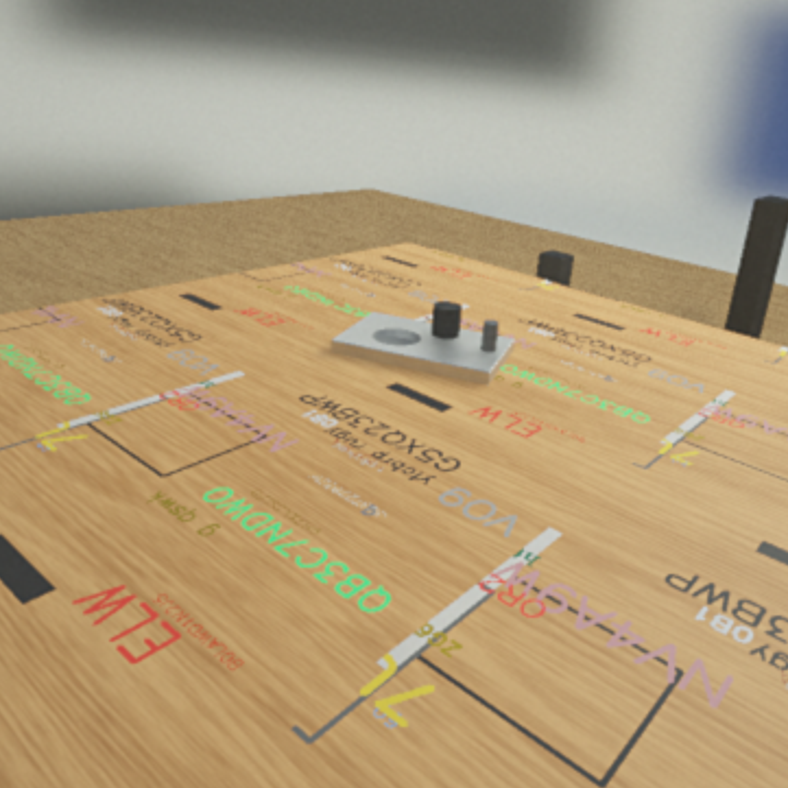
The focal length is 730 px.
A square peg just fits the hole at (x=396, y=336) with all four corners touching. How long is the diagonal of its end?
around 31 mm
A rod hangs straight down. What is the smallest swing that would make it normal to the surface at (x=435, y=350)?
around 2 deg
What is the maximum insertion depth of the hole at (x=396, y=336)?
around 6 mm
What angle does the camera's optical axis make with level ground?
around 25 deg
